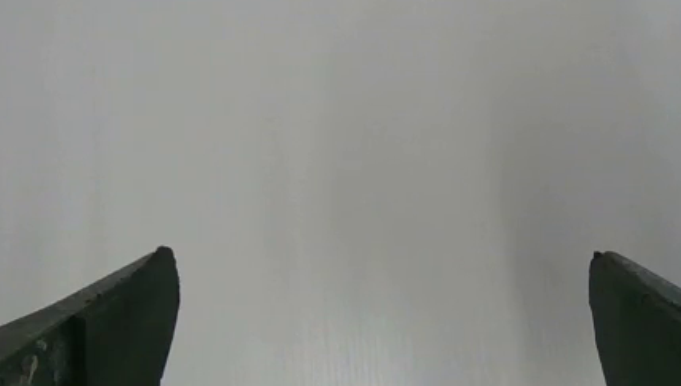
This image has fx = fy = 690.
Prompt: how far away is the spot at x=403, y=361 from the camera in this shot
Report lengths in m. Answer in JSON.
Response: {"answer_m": 0.286}

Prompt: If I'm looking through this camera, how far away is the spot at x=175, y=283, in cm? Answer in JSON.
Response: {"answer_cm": 15.3}

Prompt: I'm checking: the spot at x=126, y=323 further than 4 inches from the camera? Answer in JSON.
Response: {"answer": true}

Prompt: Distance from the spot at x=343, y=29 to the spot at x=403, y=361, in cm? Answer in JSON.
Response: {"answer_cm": 15.2}

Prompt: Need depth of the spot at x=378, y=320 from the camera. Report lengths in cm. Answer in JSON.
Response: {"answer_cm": 29.4}

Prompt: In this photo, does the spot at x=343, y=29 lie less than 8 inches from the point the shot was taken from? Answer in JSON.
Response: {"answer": false}

